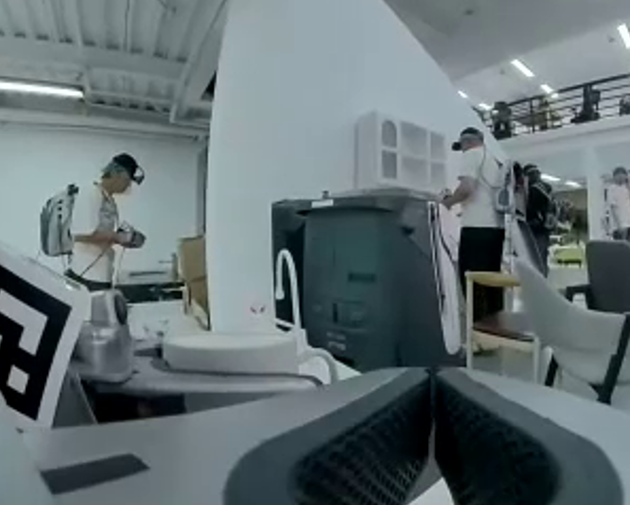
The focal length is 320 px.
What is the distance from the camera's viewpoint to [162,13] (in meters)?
2.34

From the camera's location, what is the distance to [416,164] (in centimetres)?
286.2

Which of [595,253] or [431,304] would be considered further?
[431,304]

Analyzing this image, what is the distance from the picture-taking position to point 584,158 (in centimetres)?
416.3

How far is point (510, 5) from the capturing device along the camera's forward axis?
14.922 ft

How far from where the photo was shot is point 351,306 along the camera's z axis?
132.6 centimetres

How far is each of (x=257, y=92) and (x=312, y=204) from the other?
2.030ft

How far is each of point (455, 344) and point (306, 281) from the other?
775 mm

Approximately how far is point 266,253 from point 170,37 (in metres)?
2.58

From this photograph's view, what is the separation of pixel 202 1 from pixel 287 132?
1294mm

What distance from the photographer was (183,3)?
2.20m

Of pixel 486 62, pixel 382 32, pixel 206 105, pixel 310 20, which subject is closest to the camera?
pixel 310 20

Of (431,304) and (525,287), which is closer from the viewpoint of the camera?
(525,287)

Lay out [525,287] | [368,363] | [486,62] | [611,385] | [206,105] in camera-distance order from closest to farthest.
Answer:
[611,385] < [525,287] < [368,363] < [206,105] < [486,62]

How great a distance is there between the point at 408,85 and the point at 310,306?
110.43 inches

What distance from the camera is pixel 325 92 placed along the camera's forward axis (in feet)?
8.40

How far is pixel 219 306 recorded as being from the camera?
4.853 ft

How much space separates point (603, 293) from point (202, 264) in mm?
2448

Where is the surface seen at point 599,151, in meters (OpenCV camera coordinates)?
(4.783, -1.715, 3.893)

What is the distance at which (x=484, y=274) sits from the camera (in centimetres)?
119.7

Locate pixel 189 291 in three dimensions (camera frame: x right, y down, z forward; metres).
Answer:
(-0.695, 0.218, 1.864)

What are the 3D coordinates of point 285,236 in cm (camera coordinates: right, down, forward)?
(-16.5, -8.6, 184.3)
